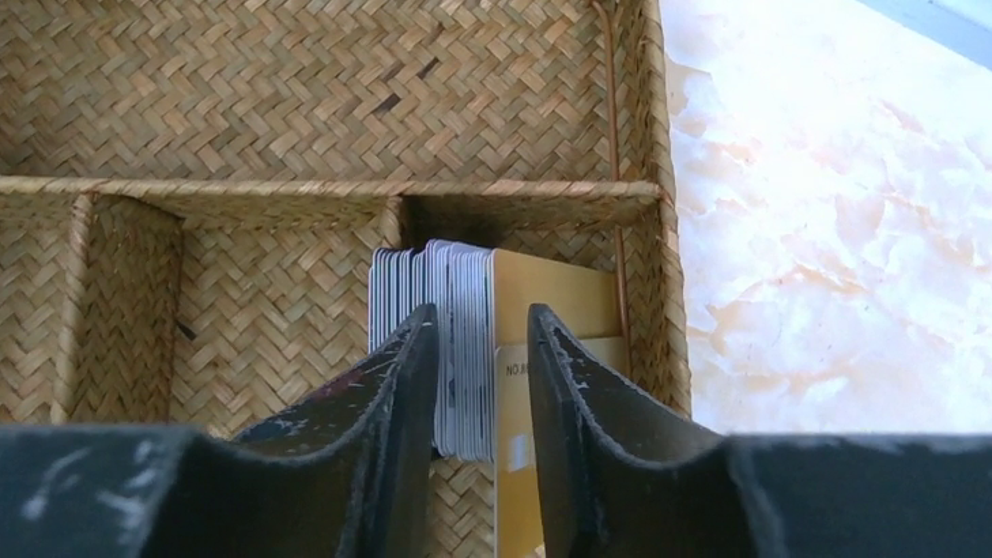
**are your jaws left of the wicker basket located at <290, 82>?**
no

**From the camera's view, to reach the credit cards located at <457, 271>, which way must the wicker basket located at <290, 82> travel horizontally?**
right

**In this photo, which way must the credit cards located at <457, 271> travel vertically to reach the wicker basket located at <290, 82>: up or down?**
up

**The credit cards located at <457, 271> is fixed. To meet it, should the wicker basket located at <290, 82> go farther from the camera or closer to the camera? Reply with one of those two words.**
closer

